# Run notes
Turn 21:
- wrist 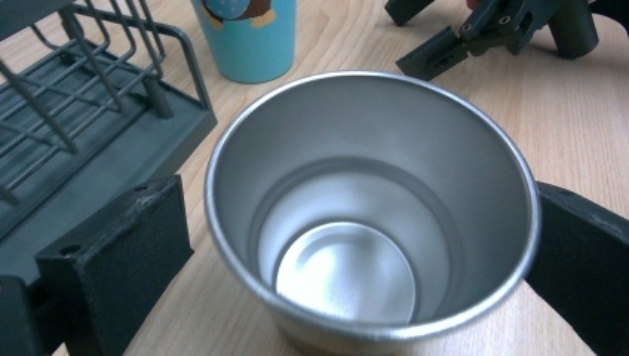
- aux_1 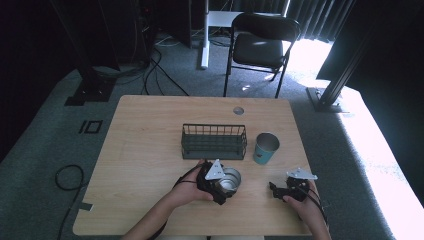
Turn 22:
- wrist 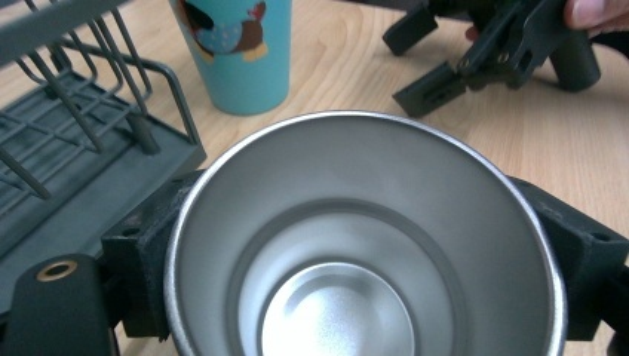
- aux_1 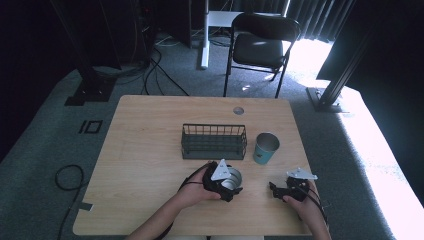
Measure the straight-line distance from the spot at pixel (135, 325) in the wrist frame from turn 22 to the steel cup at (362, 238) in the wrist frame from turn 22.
2.5 inches.
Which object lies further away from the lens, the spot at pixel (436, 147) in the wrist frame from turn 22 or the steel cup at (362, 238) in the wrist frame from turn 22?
The steel cup at (362, 238) in the wrist frame from turn 22.
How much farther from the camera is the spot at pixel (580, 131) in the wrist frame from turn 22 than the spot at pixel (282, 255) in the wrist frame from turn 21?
2.9 inches.
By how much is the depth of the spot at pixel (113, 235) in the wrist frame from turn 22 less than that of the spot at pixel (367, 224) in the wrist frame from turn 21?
2.8 inches.
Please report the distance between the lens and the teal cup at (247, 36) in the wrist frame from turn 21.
7.9 inches.
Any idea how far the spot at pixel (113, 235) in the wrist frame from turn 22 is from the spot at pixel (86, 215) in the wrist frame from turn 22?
4.4 inches.
